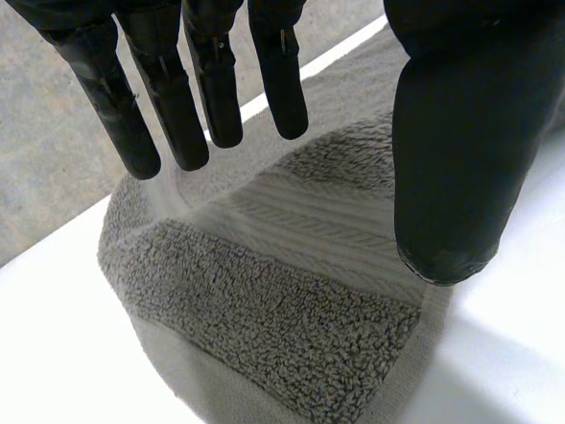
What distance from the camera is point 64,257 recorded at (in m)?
0.479

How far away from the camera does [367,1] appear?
0.686 m

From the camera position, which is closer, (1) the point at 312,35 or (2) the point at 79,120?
(2) the point at 79,120

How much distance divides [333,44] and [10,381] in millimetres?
661

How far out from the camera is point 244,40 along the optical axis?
616mm

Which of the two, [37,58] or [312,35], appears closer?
[37,58]

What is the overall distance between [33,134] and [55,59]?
0.360ft

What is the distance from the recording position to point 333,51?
663 mm

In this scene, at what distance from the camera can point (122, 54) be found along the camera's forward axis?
0.548 m

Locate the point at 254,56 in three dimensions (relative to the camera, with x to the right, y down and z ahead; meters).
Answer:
(-0.047, -0.260, 0.629)

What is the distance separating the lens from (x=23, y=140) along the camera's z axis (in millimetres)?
526

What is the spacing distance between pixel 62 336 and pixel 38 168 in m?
0.313

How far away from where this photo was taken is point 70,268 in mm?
447

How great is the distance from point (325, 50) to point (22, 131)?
1.645 feet

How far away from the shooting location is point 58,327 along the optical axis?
35.4cm

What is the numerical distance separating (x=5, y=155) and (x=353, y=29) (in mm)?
602

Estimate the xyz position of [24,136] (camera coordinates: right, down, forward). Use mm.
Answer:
(-366, -107, 526)

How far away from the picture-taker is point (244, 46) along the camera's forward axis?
0.619m

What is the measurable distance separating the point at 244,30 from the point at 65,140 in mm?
326

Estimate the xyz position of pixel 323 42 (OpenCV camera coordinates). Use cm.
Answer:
(7.3, -30.1, 67.2)
